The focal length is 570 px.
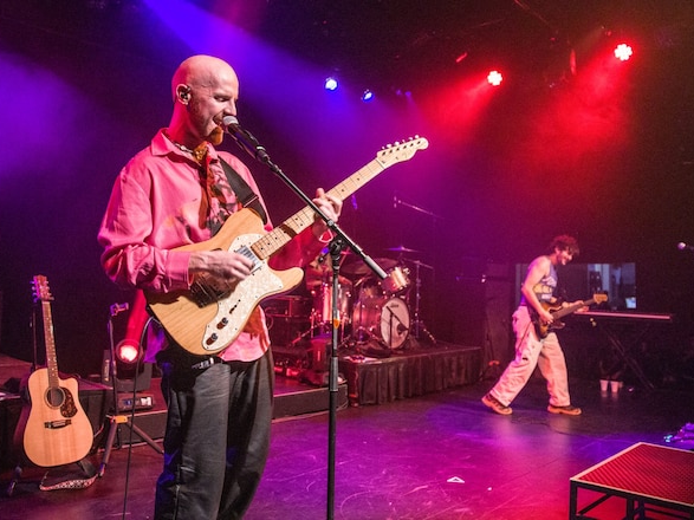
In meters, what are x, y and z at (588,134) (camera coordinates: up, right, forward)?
(2.44, 4.65, 11.47)

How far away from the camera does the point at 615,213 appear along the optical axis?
11540mm

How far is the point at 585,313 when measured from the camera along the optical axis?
11116 mm

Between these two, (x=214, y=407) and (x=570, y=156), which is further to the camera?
(x=570, y=156)

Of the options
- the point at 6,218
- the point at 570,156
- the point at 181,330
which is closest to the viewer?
the point at 181,330

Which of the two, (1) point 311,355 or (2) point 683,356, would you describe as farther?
(2) point 683,356

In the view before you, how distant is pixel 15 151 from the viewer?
7.23m

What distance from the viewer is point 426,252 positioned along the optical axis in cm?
1219

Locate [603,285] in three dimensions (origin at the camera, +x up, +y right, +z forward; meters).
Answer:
(-0.51, 5.09, 11.83)

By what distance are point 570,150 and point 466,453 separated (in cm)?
780

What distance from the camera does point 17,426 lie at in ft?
14.9

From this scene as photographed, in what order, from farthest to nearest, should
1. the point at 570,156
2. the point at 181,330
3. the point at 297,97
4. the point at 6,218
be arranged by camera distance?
the point at 570,156 > the point at 297,97 > the point at 6,218 > the point at 181,330

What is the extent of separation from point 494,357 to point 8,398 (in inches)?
362

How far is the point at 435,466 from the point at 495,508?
1.09 metres

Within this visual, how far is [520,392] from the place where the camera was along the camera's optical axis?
9.69m

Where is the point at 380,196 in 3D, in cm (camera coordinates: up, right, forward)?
(131, 67, 1188)

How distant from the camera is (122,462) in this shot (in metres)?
5.16

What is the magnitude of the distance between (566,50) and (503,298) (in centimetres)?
492

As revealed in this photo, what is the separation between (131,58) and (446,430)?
6.41 meters

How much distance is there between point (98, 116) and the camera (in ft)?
24.8

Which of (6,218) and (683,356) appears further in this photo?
(683,356)

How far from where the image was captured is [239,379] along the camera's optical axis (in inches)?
93.1

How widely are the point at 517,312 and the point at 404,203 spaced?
3377 mm
